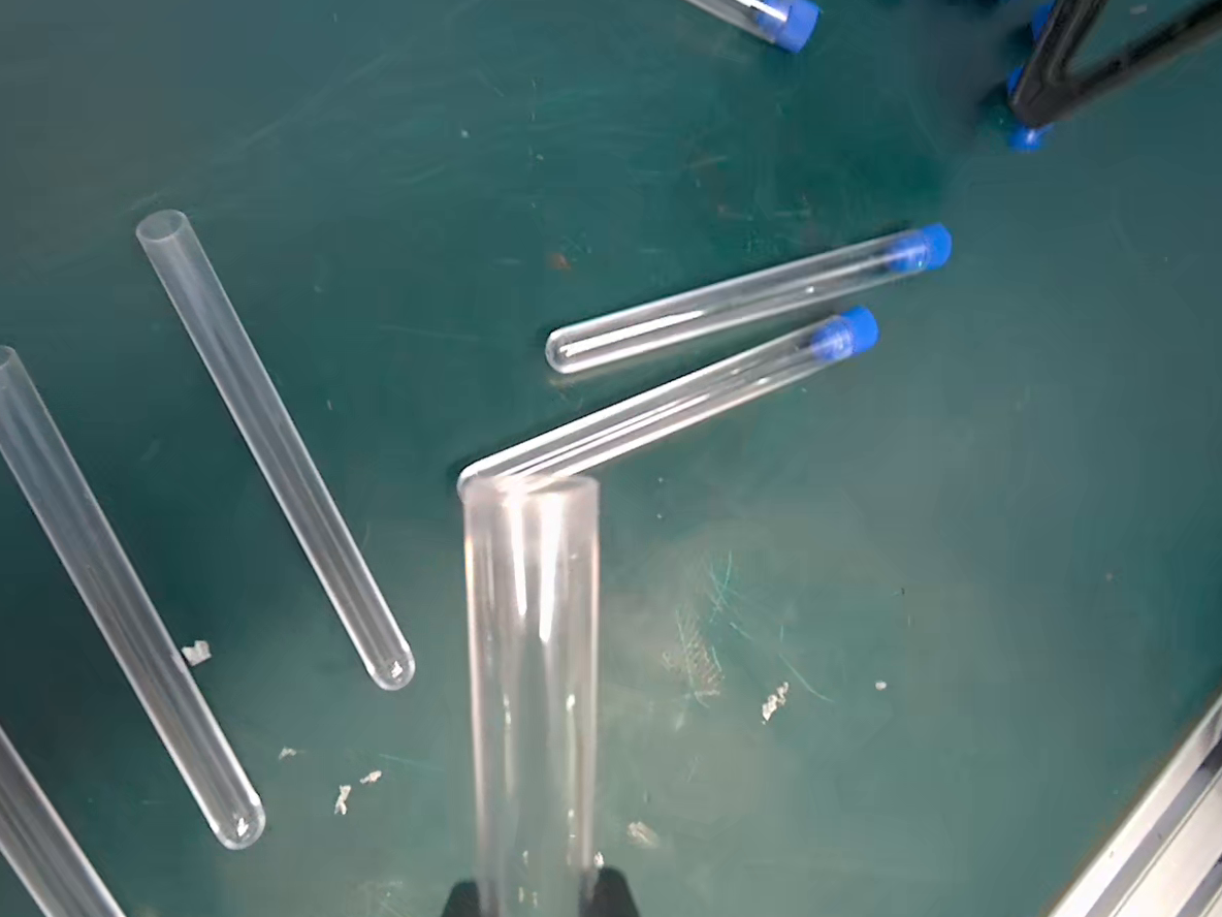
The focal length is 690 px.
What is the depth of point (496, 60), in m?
0.239
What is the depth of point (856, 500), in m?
0.252
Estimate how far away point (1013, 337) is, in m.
0.273
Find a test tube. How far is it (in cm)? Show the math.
Pixel: (168, 239)
Endpoints: (155, 214), (401, 688)
Apparent size = √((401 − 155)² + (688 − 214)²) = 534 px
Physical size ≈ 15.5 cm
Depth = focal length × physical size / apparent size = 690 × 15.5 / 534 = 20.0 cm
